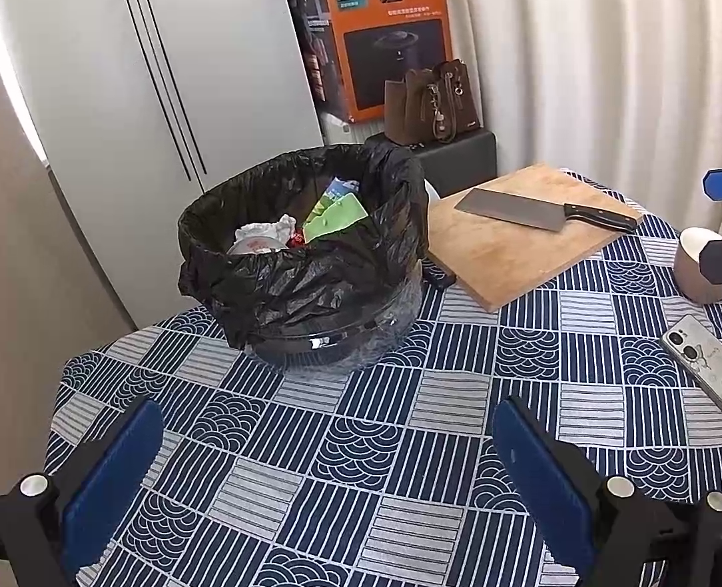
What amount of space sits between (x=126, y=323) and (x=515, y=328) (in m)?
1.518

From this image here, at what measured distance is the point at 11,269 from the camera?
720mm

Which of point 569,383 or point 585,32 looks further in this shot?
point 585,32

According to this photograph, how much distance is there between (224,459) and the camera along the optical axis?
1.248 ft

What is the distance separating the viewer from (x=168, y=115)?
1.207m

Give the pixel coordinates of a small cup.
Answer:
(690,263)

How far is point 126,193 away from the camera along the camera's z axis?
1.278 meters

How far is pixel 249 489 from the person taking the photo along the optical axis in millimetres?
351

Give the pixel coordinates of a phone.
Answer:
(715, 378)

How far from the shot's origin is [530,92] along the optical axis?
3.442 ft

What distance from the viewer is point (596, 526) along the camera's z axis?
0.202 feet

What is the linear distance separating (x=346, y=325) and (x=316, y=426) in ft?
0.380

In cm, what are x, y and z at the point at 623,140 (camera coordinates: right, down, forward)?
(66.9, -37.4, 82.6)

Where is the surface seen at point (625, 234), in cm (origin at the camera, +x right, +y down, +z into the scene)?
(42.1, -8.9, 55.0)

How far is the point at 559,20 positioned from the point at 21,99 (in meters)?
1.667

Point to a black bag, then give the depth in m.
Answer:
[306, 258], 0.315 m

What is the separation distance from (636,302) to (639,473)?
24.0 centimetres

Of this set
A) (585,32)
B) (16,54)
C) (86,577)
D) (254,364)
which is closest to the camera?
(86,577)

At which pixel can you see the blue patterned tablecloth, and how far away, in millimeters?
[360, 517], 319 millimeters

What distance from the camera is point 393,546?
0.294 meters

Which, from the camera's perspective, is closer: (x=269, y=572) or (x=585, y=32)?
(x=269, y=572)
